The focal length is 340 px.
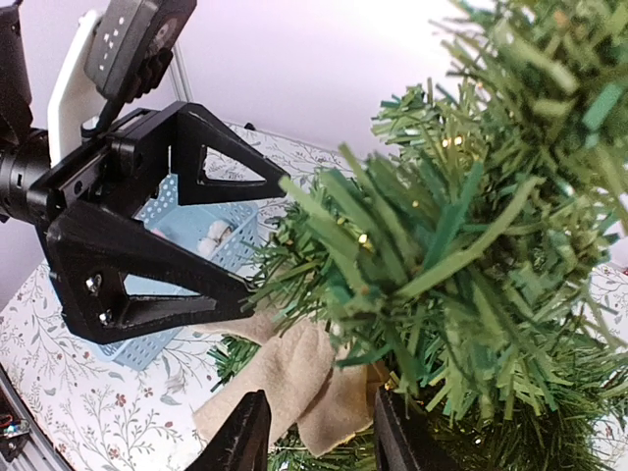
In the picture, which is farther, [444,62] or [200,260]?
[444,62]

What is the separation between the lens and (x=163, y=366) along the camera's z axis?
39.8 centimetres

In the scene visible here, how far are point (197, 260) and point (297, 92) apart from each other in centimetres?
58.1

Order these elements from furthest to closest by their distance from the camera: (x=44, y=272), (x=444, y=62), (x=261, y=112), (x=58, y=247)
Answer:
(x=261, y=112), (x=44, y=272), (x=444, y=62), (x=58, y=247)

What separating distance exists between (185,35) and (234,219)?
1.546 ft

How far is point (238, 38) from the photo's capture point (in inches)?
22.87

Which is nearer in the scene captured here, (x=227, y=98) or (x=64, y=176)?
(x=64, y=176)

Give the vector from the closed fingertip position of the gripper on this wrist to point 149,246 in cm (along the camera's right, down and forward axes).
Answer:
(-5.8, -4.8, 1.1)

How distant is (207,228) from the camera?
1.779 ft

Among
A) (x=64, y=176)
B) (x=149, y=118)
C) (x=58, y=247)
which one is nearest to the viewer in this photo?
(x=58, y=247)

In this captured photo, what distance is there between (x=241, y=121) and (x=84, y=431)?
700mm

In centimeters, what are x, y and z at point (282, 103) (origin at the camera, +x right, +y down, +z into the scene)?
(-7.0, -27.1, 65.8)

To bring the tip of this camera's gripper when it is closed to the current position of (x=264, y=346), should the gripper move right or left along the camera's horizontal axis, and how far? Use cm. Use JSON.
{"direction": "left", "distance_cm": 2.2}

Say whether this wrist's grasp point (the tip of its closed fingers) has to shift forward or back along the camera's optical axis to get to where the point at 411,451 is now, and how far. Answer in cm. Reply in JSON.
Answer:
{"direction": "back", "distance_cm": 3.3}

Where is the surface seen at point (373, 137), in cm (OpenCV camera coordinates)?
(10.9, -18.2, 61.3)

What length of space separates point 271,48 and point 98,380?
636mm

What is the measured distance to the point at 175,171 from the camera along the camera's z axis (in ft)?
0.643

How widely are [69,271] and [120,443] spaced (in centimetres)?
38.6

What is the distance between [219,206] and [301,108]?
0.272m

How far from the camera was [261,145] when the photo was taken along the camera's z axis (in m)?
0.682

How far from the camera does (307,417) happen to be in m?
0.109

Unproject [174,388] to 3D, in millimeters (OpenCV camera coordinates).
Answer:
(-185, 202, 379)

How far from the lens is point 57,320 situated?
431 millimetres

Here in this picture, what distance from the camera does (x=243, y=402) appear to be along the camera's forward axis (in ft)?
0.270

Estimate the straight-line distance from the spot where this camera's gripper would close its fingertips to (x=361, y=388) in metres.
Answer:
0.023

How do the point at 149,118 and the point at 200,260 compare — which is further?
the point at 149,118

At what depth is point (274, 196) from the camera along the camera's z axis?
0.666 ft
